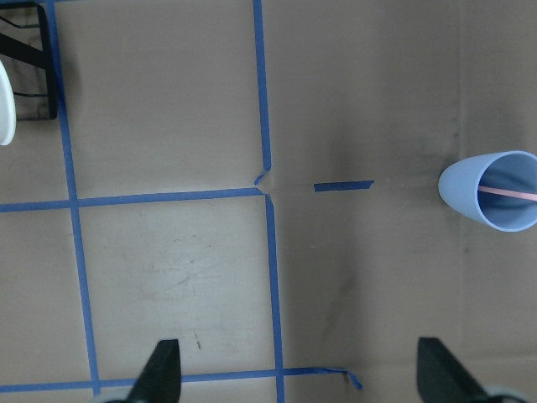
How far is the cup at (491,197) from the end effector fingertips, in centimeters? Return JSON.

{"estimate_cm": 39.2}

